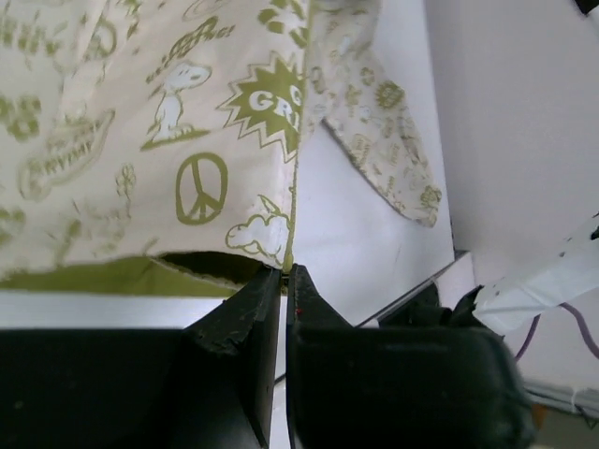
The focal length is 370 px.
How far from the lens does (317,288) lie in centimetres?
47.2

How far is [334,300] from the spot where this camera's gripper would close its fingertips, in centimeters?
36.0

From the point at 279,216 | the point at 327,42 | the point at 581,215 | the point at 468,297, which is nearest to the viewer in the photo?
the point at 279,216

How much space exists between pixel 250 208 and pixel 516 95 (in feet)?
2.506

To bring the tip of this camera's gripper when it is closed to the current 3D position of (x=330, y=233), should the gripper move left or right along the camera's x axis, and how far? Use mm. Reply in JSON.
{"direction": "right", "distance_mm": 48}

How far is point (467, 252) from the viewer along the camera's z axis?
82.6 cm

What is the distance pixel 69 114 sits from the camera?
24.8 cm

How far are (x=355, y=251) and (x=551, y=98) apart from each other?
48.8 cm

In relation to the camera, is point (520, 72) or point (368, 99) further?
point (520, 72)

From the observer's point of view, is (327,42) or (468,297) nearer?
(327,42)

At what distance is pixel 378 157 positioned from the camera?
0.582 meters

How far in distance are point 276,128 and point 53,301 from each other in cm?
22.8

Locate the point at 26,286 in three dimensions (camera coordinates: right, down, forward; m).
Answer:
(-0.191, 0.041, 0.254)

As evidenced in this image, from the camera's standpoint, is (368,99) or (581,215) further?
(581,215)

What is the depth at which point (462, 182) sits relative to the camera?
0.815m

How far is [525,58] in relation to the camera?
0.684 metres

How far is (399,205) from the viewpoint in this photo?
2.048 feet

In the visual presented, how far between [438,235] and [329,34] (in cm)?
43.5

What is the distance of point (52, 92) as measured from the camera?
0.816ft

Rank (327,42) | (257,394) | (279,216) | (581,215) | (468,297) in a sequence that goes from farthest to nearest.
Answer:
(581,215) > (468,297) > (327,42) > (279,216) > (257,394)

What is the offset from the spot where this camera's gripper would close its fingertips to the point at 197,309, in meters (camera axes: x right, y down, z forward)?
(-0.090, 0.060, 0.198)

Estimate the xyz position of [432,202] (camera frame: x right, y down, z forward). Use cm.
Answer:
(25.4, -4.9, 69.9)

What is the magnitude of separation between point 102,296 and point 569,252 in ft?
1.553

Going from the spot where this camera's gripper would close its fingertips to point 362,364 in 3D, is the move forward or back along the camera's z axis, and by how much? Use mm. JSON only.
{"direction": "back", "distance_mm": 117}

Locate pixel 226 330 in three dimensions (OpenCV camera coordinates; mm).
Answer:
(-15, 22, 78)

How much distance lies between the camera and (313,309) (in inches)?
3.67

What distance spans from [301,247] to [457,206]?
0.526 meters
